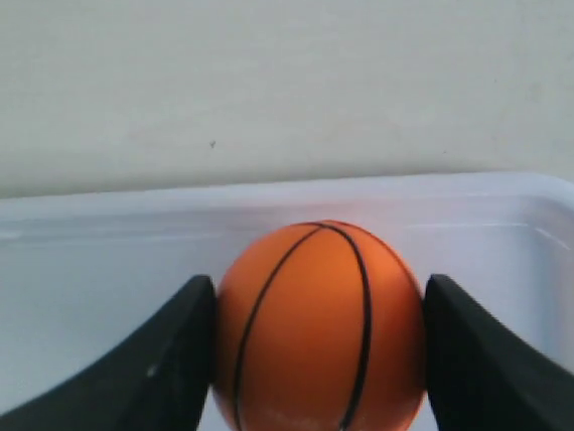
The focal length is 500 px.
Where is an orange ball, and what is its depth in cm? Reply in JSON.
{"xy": [320, 329], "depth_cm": 9.7}
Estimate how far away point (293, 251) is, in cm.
10.8
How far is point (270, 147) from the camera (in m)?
0.16
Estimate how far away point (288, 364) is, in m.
0.08
